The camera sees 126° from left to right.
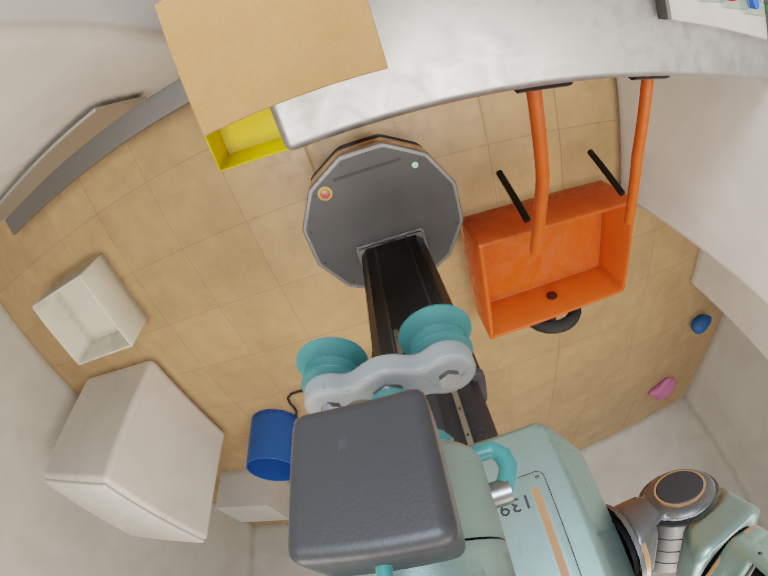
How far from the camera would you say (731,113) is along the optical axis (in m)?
0.62

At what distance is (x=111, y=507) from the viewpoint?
121.5 centimetres

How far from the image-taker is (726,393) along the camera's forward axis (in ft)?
7.47

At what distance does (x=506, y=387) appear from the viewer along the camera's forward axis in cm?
222.7

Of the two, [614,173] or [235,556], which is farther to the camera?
[235,556]

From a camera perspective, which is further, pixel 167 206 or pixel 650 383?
pixel 650 383

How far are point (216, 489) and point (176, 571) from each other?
98.1cm

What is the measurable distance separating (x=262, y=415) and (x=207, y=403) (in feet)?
1.27

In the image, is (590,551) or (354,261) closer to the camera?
(590,551)

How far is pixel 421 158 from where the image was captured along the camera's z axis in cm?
106.8

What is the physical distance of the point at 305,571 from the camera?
2887 mm

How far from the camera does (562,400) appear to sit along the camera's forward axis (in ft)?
8.07

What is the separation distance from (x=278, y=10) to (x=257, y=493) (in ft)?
9.73

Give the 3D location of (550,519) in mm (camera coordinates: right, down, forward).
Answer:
(164, 228, 265)

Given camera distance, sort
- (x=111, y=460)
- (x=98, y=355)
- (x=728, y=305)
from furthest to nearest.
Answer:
(x=728, y=305) > (x=98, y=355) > (x=111, y=460)

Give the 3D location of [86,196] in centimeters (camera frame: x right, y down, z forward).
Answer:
(-138.0, -42.4, 117.1)

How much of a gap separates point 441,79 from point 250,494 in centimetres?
296.5

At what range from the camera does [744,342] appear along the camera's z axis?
2.00 metres

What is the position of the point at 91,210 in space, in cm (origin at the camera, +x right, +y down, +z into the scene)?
(-137.5, -36.4, 121.3)

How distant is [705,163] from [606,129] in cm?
55.2

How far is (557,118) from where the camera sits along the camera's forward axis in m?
1.25

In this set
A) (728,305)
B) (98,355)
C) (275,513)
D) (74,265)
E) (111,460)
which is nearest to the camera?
(111,460)

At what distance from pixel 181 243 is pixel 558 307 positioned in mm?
1796
